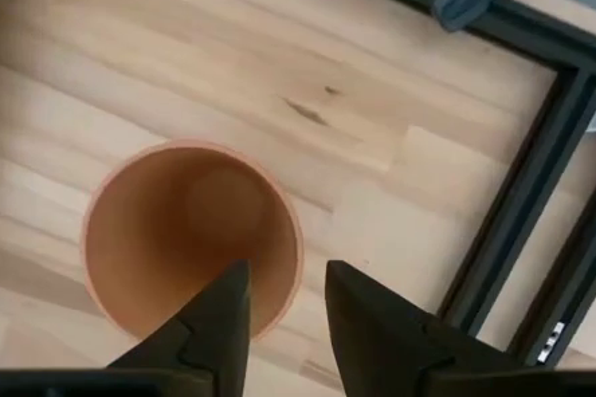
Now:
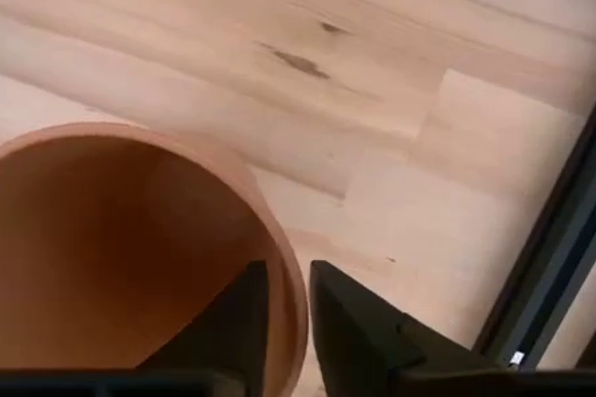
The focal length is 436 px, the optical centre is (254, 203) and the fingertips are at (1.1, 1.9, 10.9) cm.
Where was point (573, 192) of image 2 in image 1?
[497, 218]
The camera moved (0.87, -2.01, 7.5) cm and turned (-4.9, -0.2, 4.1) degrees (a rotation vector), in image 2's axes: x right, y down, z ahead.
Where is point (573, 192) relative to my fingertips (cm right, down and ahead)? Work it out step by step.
In image 1: (497, 218)
Lens distortion: small
With the camera's turn undone = (497, 218) rotated by (4.9, 0.2, -4.1) degrees = (499, 163)
Parallax in x = 499 - 573 = -74 px
Pixels from centre = 499 - 254 = 245 px
Depth = (focal length · move right - pixels from centre · move ahead) / parallax = (436 · 0.87 - 245 · 7.5) / (-74) = (379.32 - 1837.5) / (-74) = -1458.18 / (-74) = 19.7 cm
Right of the camera ≈ 14.6 cm
Down from the camera ≈ -0.5 cm
From the fingertips = (right, down, depth) - fingertips = (14.6, -0.5, 19.7) - (1.1, 1.9, 10.9) = (13.5, -2.4, 8.8) cm
Would closing now pinch that exact spot? no
